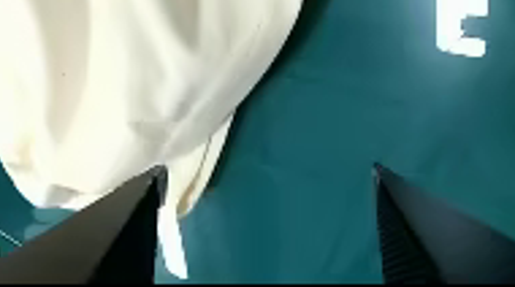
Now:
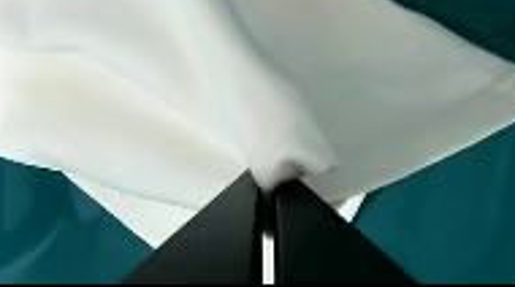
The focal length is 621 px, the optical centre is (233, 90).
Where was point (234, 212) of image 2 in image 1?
on the gripper
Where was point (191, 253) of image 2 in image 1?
on the gripper
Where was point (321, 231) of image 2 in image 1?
on the gripper
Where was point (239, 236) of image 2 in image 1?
on the gripper
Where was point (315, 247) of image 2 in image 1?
on the gripper
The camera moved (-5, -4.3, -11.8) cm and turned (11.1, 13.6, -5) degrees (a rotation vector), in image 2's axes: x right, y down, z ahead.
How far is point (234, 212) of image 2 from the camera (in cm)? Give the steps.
Same point in image 1: it moves with the camera, so can't triangulate
Depth by eye ≈ 13.4 cm
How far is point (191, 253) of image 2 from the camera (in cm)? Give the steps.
Same point in image 1: it moves with the camera, so can't triangulate
Depth by eye ≈ 11.4 cm
